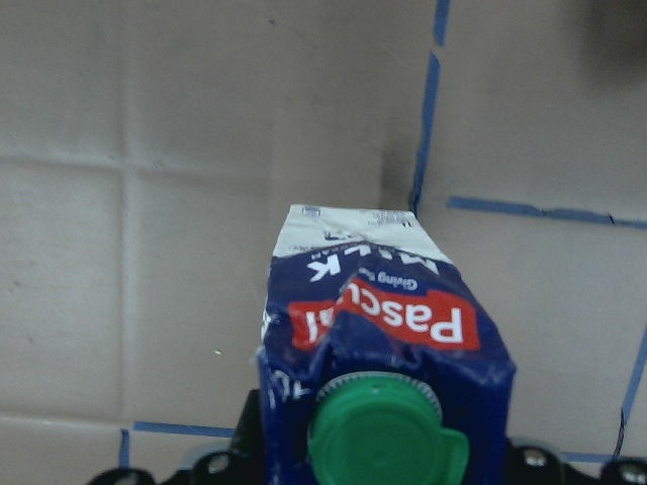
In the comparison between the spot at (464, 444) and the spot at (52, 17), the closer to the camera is the spot at (464, 444).
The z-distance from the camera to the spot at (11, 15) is 34.6cm.
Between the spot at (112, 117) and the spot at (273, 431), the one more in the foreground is the spot at (273, 431).
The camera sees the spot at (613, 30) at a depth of 36.5cm.
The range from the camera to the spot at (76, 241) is 38.8cm.
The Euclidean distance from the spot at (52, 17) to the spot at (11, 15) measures 3.0cm.
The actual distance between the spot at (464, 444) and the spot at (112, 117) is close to 35.5cm.
